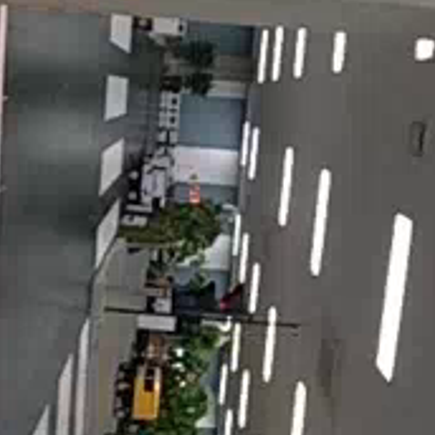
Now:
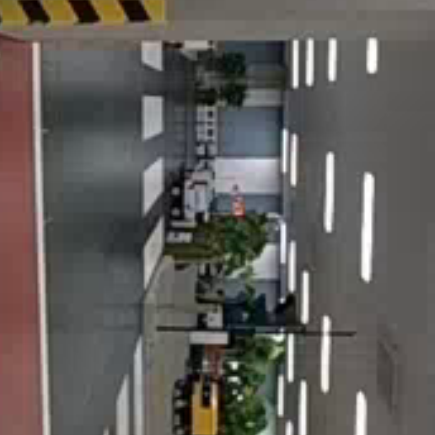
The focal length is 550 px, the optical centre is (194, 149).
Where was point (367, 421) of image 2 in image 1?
[305, 412]
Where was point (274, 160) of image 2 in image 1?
[234, 152]
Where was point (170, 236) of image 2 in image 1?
[125, 219]
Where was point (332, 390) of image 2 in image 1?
[274, 380]
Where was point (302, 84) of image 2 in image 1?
[267, 79]
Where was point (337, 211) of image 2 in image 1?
[292, 205]
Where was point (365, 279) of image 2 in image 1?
[314, 273]
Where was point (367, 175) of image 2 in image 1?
[324, 172]
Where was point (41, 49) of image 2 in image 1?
[9, 12]
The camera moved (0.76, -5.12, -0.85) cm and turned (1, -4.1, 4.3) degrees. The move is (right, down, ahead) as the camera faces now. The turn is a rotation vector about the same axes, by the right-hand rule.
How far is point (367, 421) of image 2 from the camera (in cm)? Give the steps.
In image 1: (305, 412)
Lens distortion: small
With the camera's turn undone = (305, 412) rotated by (-1, 4.1, -4.3) degrees = (368, 418)
Shift in y = 418 - 421 = -3 px, too small to triangulate
Estimated depth: about 609.1 cm
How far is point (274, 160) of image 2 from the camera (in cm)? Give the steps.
In image 1: (234, 152)
Lens distortion: small
With the camera's turn undone = (234, 152) rotated by (-1, 4.1, -4.3) degrees = (274, 157)
Shift in y = 157 - 160 = -3 px, too small to triangulate
Estimated depth: about 1095.9 cm
